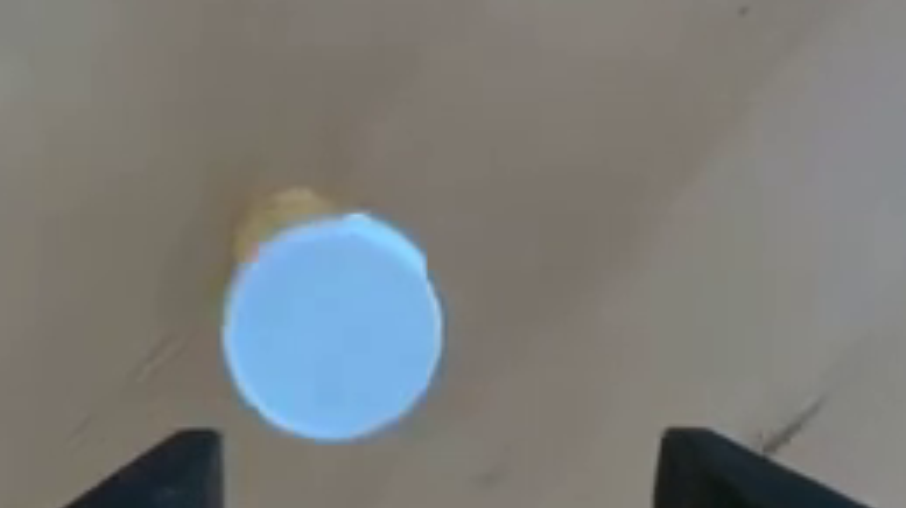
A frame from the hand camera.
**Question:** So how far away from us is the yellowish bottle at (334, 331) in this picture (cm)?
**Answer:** ~14.4 cm

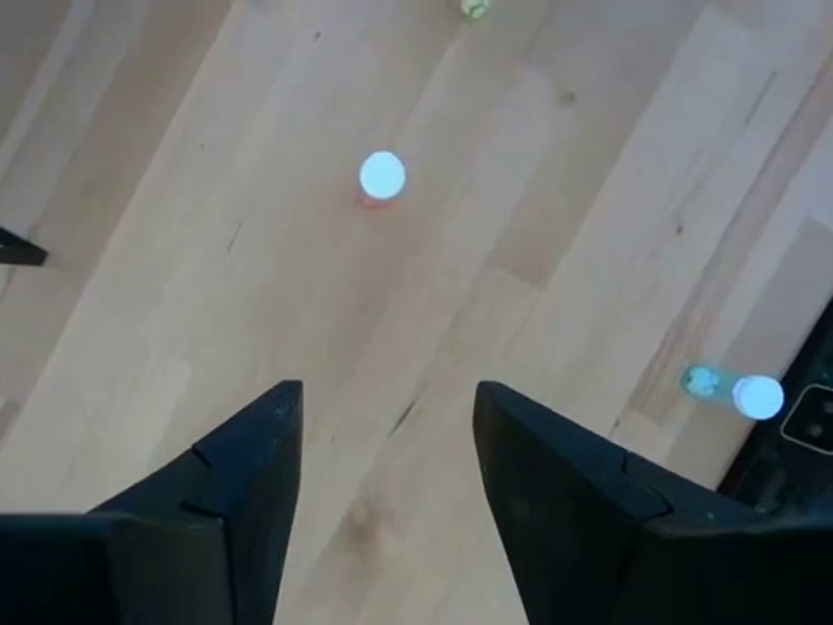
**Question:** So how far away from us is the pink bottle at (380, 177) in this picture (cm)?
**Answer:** ~33.4 cm

